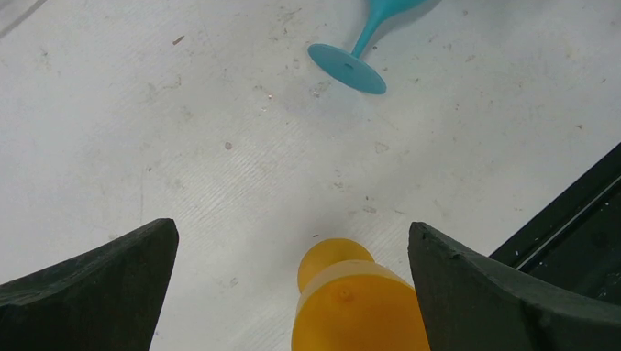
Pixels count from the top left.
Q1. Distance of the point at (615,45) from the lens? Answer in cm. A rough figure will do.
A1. 39 centimetres.

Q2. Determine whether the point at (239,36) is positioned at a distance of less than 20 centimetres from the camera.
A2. Nope.

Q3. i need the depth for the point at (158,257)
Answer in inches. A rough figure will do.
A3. 5 inches.

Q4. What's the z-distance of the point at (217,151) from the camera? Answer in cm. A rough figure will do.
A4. 37 centimetres.

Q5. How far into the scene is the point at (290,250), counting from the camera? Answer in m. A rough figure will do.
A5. 0.37 metres.

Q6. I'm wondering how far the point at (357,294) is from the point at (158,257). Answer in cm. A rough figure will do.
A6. 11 centimetres.

